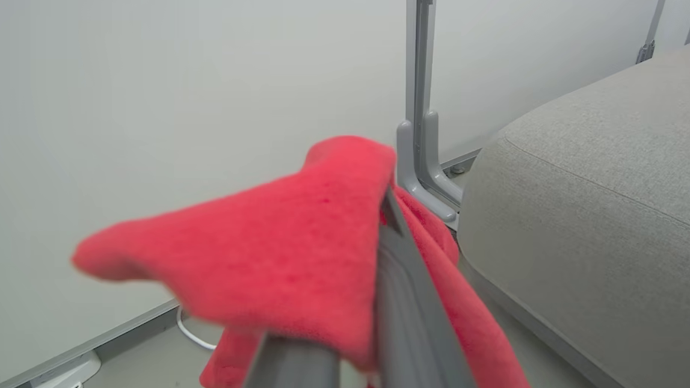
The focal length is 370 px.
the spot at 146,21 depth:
44.1 centimeters
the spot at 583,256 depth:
41.2 centimeters
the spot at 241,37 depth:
51.0 centimeters
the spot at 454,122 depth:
86.6 centimeters
